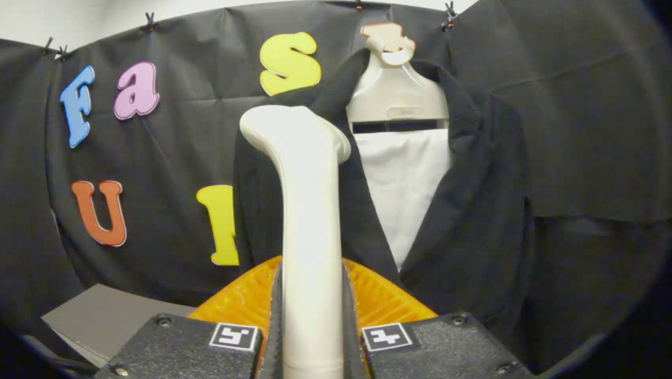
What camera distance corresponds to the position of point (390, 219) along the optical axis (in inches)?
11.24

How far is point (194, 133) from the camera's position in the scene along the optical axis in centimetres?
62.0

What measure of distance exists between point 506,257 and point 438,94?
28.1 centimetres

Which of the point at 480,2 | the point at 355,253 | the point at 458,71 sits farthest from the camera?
the point at 458,71

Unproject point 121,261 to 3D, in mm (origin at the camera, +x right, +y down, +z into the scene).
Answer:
(-759, 340, 643)

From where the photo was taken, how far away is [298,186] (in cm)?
13.6

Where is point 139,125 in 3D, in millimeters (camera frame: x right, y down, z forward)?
(-607, -206, 592)

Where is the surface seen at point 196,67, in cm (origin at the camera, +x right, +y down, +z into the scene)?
(-42.6, -41.7, 60.7)

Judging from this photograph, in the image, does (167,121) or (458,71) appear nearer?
(167,121)

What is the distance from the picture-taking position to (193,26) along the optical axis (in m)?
0.569

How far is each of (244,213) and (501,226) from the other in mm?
336

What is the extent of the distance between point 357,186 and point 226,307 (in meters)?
0.197

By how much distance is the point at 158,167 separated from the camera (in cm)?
62.2

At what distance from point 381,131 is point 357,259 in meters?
0.174

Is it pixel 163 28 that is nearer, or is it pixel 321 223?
pixel 321 223

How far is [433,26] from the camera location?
2.570ft

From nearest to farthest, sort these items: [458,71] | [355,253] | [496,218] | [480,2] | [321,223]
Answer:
[321,223] → [355,253] → [496,218] → [480,2] → [458,71]

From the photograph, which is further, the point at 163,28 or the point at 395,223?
the point at 163,28

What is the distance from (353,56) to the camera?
293 mm

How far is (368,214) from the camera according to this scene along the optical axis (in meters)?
0.261

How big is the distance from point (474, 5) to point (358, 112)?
2.579 ft

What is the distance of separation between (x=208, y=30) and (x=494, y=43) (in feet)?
3.000

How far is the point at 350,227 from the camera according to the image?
0.249m
